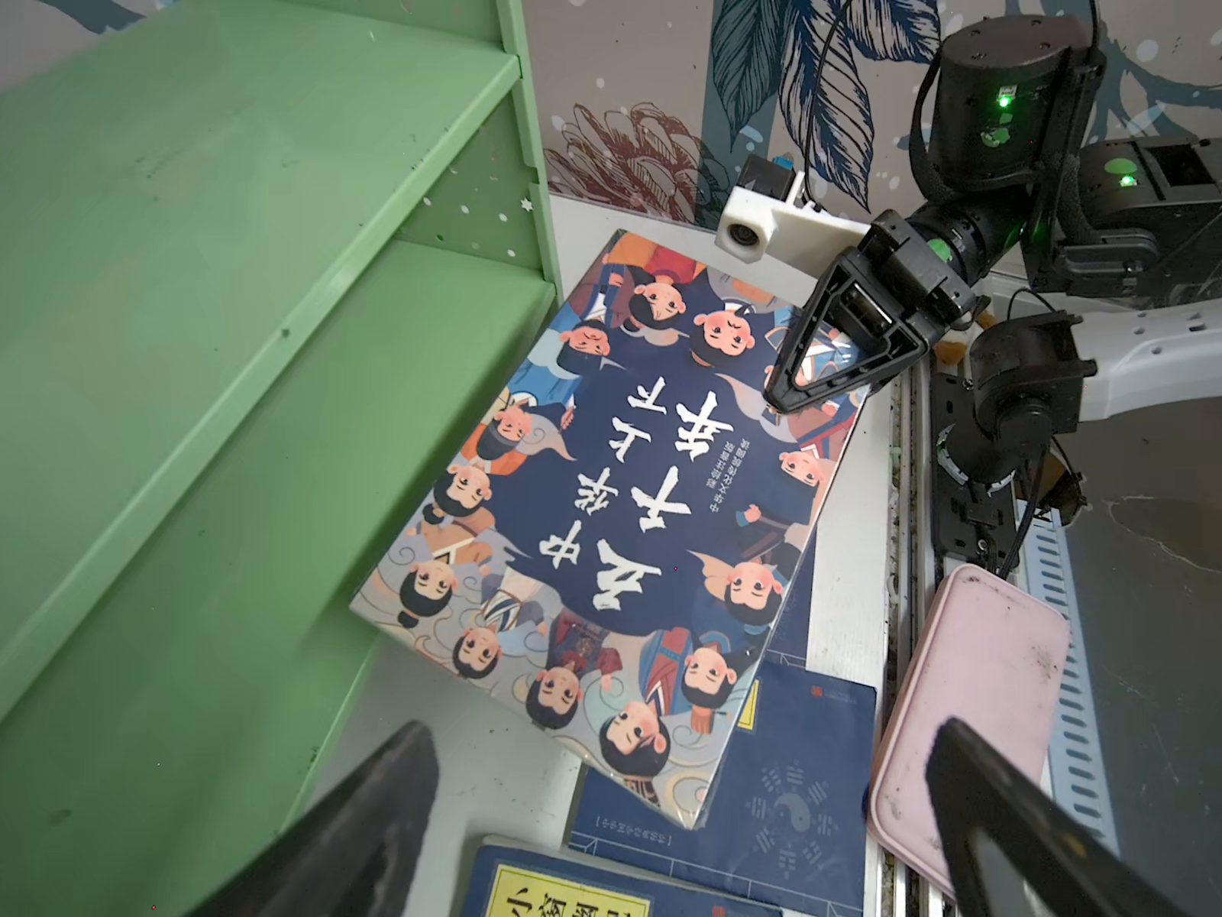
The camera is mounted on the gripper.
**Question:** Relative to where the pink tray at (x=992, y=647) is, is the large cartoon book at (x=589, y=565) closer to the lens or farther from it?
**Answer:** Closer.

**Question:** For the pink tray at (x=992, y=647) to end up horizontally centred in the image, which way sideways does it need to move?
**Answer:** Left.

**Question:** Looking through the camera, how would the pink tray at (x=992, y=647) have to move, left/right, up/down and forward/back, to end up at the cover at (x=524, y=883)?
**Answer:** Left: 321 mm; down: 100 mm; back: 79 mm.

